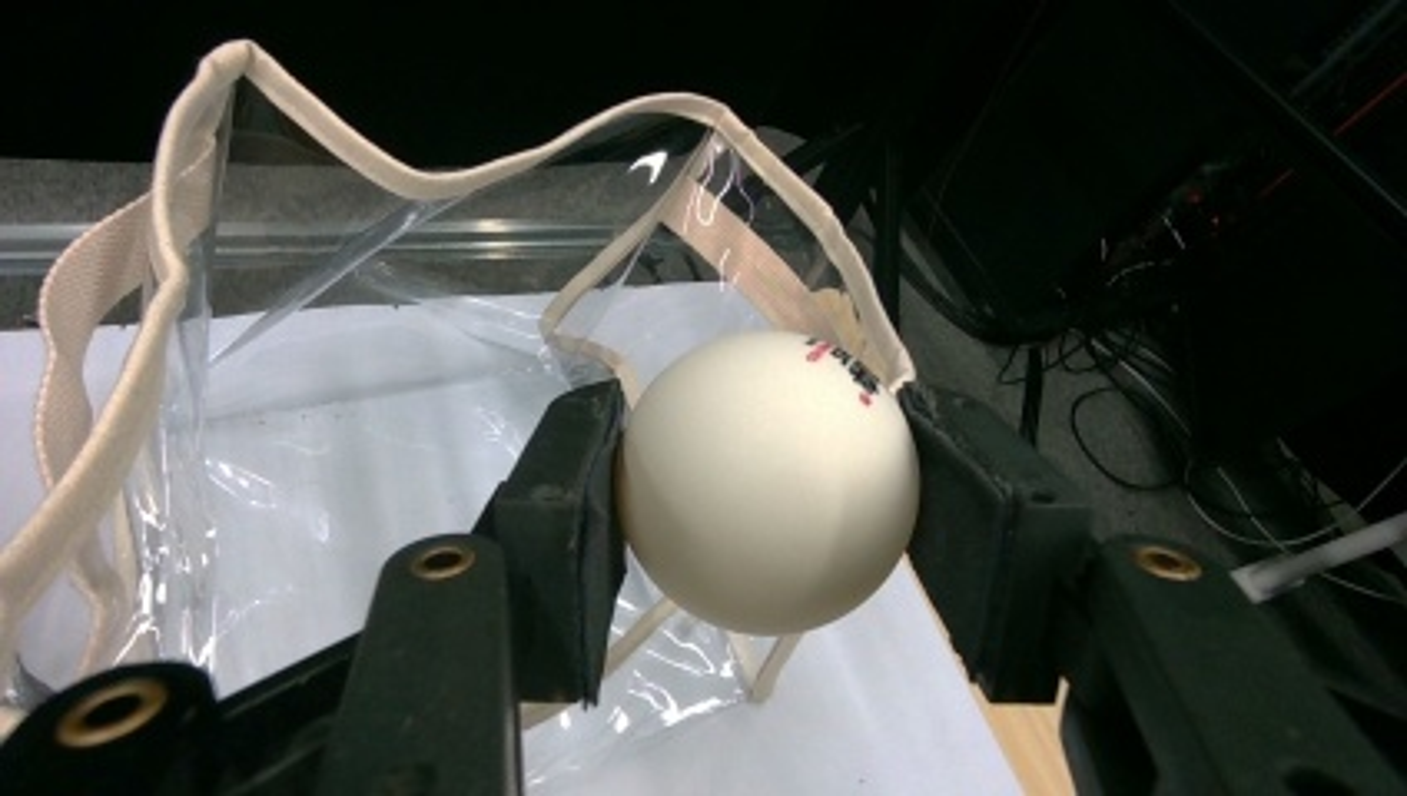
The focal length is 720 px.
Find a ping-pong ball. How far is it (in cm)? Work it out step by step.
Pixel: (768, 456)
Edge pixels: (768, 333), (768, 635)
Size in pixels = 635 - 333 = 302 px
Actual size ~ 3.8 cm
Depth = focal length * actual size / size in pixels = 720 * 3.8 / 302 = 9.1 cm
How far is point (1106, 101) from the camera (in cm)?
122.3
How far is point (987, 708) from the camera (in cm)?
38.6
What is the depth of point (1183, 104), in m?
1.158
